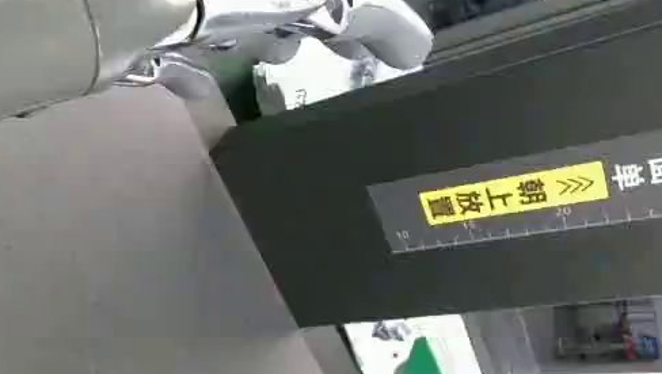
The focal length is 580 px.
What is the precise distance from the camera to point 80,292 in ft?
0.753

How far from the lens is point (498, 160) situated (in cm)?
28.0

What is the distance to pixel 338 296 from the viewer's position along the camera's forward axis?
352 millimetres

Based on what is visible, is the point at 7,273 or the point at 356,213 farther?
the point at 356,213

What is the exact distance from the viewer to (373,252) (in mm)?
328

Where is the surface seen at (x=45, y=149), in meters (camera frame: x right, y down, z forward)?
(-0.117, -0.015, 0.230)

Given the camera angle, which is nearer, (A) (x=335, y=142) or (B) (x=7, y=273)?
(B) (x=7, y=273)

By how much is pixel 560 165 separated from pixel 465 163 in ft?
0.137

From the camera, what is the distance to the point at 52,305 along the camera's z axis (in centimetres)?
21.6

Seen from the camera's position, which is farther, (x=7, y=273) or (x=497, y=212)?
(x=497, y=212)

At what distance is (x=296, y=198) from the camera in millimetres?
327

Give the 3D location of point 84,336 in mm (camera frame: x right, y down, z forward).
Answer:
(-101, 61, 227)

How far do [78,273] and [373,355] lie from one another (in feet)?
1.072

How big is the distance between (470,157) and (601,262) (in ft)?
0.268

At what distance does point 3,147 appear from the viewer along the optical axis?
21.1cm

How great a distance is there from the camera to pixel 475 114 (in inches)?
10.78

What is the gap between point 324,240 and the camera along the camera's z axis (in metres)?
0.335

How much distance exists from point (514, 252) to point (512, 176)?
4.3cm

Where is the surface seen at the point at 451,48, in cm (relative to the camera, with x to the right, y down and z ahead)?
(45.9, -53.9, 232.2)

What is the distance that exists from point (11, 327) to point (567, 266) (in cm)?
25.2

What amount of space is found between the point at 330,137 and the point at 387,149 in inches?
1.19
